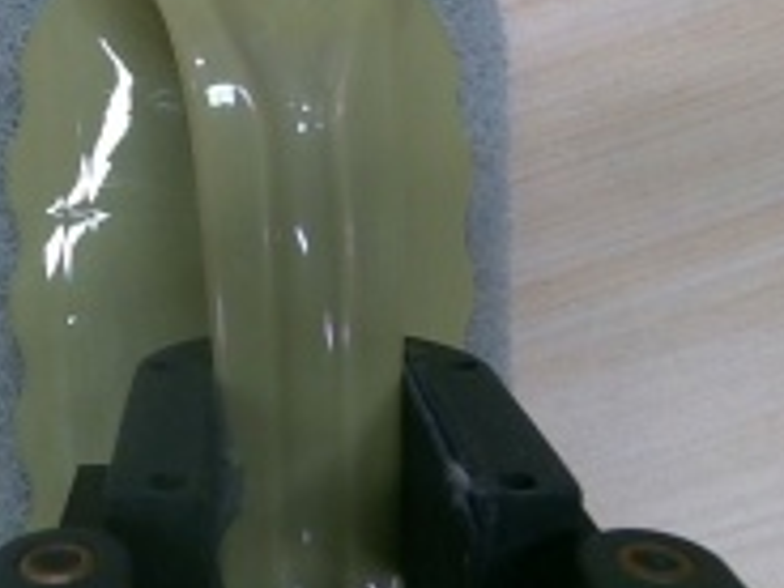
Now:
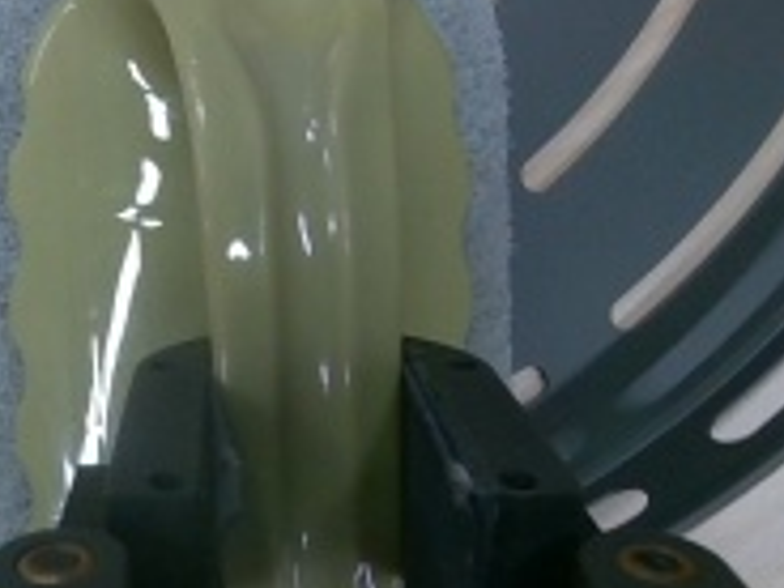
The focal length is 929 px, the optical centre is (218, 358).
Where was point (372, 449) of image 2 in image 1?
moved
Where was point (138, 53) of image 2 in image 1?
moved
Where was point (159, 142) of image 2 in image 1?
moved
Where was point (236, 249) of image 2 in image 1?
moved
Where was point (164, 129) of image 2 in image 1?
moved
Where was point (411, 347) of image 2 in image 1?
on the gripper
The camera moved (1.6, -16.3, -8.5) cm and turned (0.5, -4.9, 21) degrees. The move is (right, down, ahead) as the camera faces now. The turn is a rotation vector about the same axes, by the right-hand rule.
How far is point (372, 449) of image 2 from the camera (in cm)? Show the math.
Same point in image 1: it moved, so can't triangulate
Depth by eye: about 9.8 cm
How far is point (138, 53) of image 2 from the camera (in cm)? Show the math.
Same point in image 1: it moved, so can't triangulate
Depth by eye: about 10.3 cm
